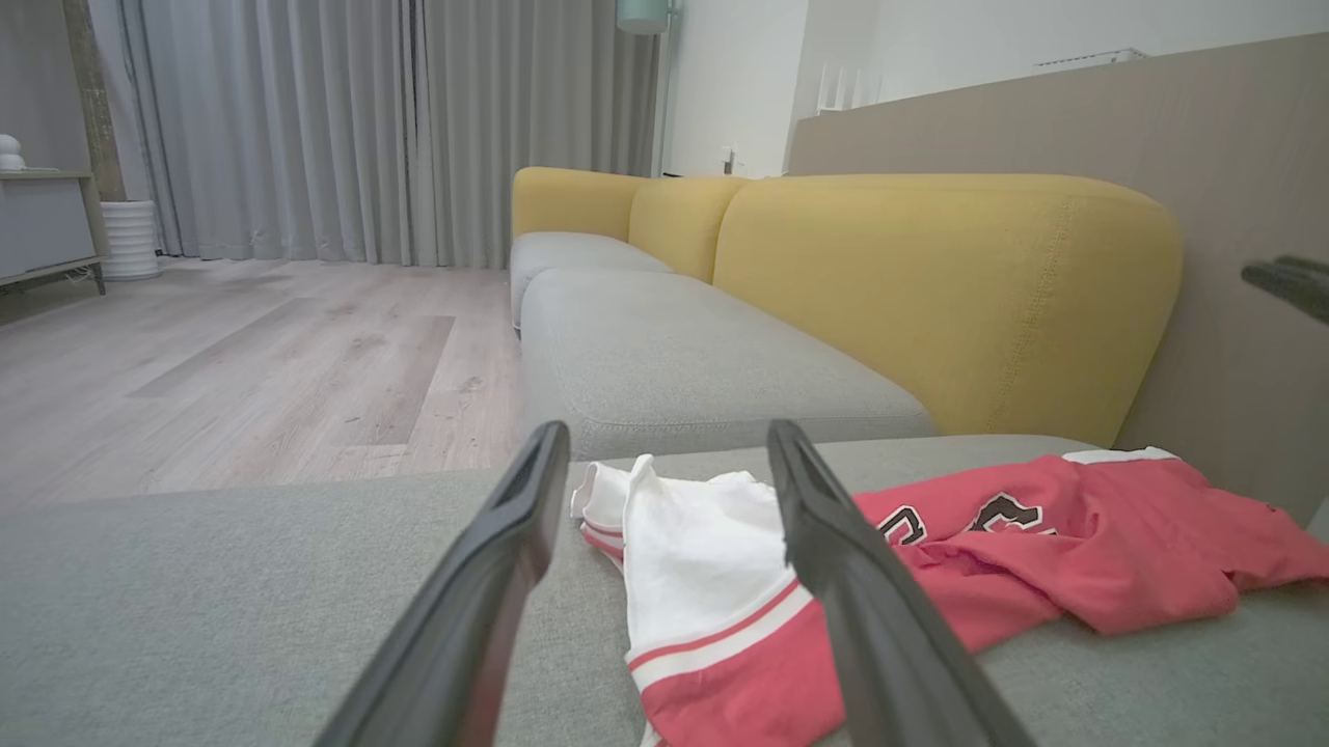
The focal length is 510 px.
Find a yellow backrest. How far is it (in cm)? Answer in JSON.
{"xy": [984, 281], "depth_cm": 72.4}
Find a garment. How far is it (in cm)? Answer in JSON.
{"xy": [1095, 535], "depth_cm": 29.9}
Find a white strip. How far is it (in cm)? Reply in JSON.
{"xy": [680, 662], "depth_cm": 21.0}
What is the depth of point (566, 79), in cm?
310.3
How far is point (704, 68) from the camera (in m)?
2.49
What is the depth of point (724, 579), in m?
0.25
